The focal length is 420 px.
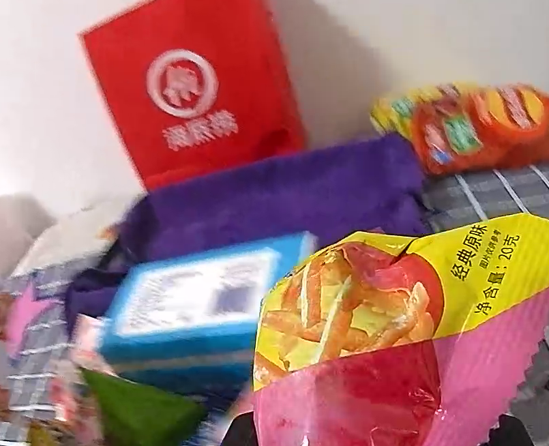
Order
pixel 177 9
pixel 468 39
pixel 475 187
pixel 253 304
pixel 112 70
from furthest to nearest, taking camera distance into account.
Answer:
pixel 468 39 → pixel 112 70 → pixel 177 9 → pixel 475 187 → pixel 253 304

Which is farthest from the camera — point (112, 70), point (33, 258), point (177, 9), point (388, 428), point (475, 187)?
point (33, 258)

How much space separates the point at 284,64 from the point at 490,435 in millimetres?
544

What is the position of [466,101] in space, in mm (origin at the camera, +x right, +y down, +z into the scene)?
(199, -137, 407)

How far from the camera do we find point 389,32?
54.1 cm

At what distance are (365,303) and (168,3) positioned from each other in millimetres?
467

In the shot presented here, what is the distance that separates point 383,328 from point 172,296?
0.226 meters

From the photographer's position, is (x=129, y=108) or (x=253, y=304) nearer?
(x=253, y=304)

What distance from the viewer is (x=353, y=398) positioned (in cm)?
7.2

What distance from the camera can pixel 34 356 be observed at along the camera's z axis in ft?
1.273

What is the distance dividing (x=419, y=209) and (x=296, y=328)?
26.6cm

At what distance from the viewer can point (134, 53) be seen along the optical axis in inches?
18.42

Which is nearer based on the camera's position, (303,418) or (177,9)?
(303,418)

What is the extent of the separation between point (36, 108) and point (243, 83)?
42.0 centimetres

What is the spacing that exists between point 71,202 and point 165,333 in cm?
57.7

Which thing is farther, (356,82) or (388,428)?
(356,82)

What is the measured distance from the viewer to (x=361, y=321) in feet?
0.269

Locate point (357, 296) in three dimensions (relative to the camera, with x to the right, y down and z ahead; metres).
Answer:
(0.017, 0.016, 0.086)

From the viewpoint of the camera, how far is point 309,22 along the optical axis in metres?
0.547

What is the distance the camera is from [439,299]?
0.081m

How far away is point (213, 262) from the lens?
298 millimetres

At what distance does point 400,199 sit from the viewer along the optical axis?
13.67 inches

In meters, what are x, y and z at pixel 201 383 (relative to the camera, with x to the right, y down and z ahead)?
(-0.053, 0.105, 0.266)
